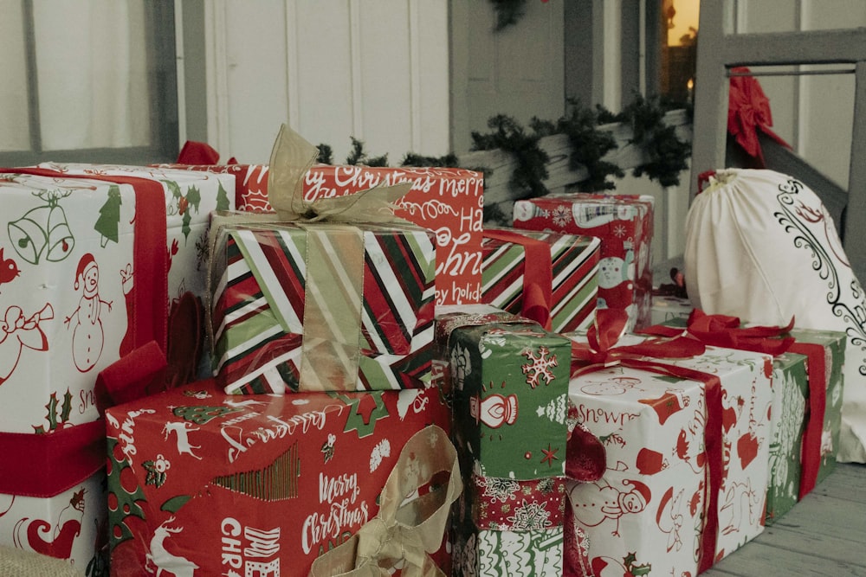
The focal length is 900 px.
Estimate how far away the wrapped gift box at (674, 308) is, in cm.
171.7
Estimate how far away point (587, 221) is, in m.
1.492
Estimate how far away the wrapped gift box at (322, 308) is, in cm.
91.0
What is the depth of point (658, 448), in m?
1.061
